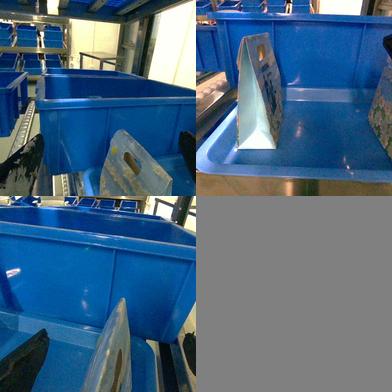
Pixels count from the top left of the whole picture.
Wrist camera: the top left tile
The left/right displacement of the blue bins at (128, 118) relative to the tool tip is 2.2 in right.
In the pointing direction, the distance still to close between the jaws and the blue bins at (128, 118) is 8.4 in.
